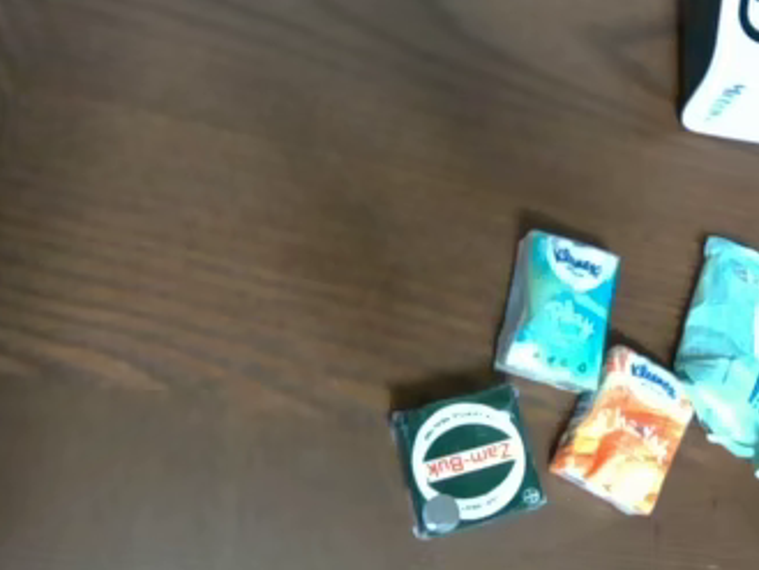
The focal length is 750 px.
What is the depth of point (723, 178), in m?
0.45
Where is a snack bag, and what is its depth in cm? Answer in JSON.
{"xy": [628, 428], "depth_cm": 37.6}
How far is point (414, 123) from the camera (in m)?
0.42
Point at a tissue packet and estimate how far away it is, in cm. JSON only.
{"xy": [557, 319], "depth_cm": 37.6}
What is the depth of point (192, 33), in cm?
39.8
